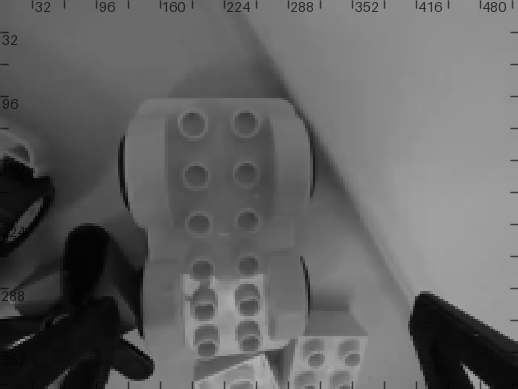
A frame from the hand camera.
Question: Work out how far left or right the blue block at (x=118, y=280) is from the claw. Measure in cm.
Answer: left: 5.3

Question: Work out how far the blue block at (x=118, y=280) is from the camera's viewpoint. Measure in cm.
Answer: 11.1

